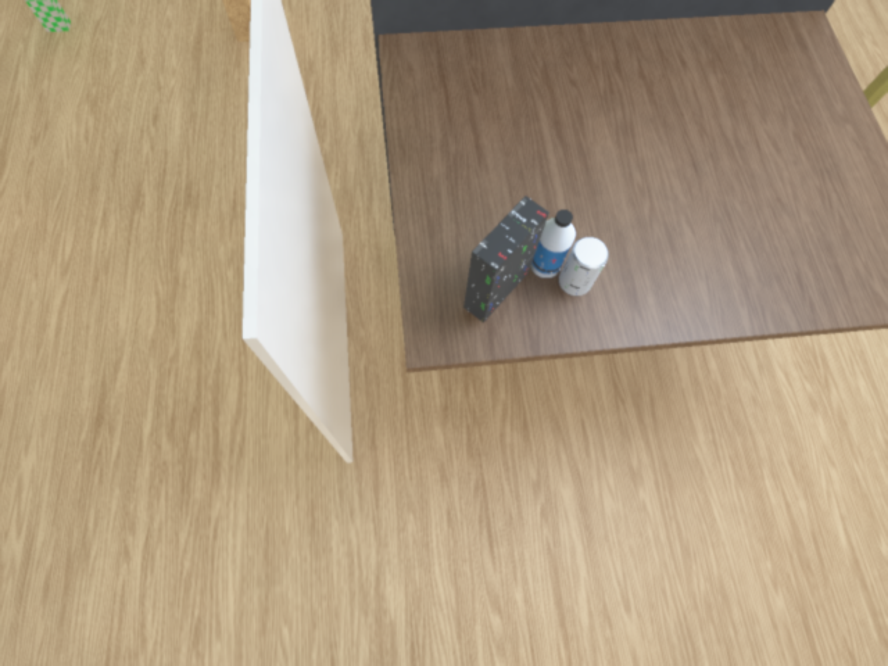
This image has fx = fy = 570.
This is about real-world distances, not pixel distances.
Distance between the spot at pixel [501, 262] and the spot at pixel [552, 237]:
17.0 cm
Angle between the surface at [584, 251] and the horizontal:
1 degree
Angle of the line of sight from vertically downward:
22 degrees
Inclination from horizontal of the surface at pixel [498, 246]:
0 degrees
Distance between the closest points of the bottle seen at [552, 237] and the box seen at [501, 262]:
1.2 cm
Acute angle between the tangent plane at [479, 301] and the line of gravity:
0 degrees
